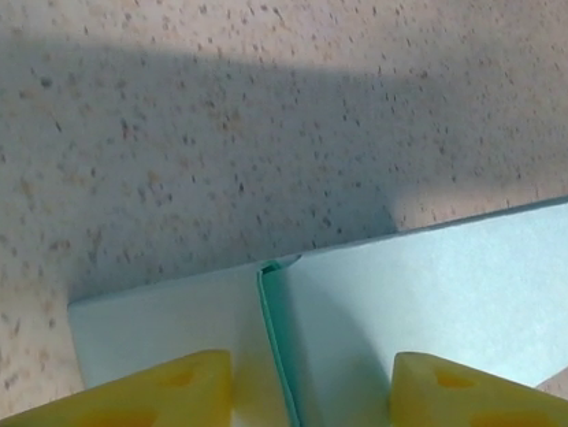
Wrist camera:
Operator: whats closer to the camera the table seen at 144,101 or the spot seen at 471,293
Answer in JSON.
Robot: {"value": "spot seen at 471,293"}
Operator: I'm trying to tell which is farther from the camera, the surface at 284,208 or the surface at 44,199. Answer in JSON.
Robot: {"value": "surface at 284,208"}
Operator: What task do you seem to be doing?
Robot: I seem to be handling a pale, flat-looking item with a raised green edge on a speckled surface.
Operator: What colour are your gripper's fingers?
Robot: Yellow
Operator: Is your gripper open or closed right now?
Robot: Open, with a gap between the fingers
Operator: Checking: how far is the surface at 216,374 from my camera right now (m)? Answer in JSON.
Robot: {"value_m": 0.082}
